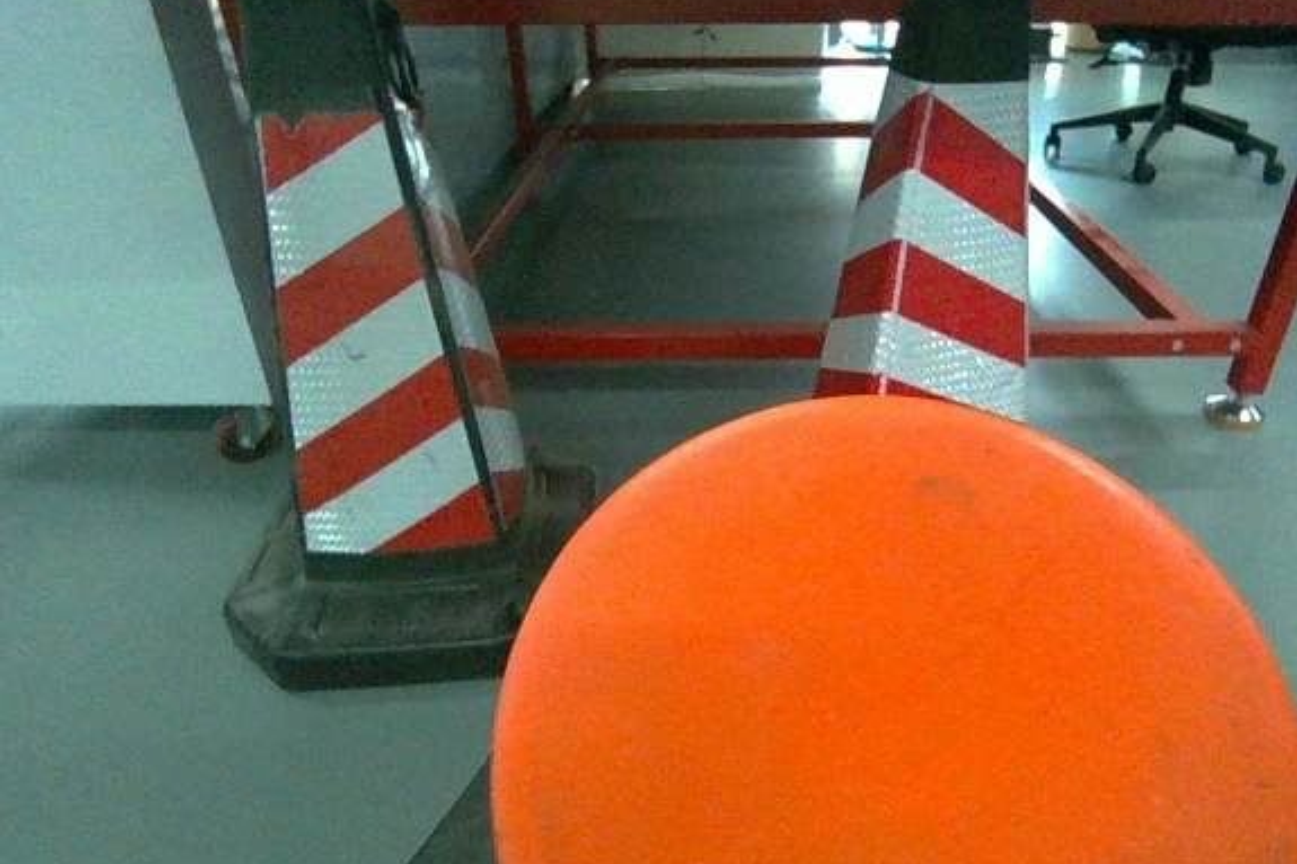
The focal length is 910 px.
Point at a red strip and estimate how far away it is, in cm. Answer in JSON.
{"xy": [332, 294], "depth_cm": 78.0}
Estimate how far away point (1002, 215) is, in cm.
83.9
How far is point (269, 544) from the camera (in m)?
0.962
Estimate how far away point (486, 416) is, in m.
0.879
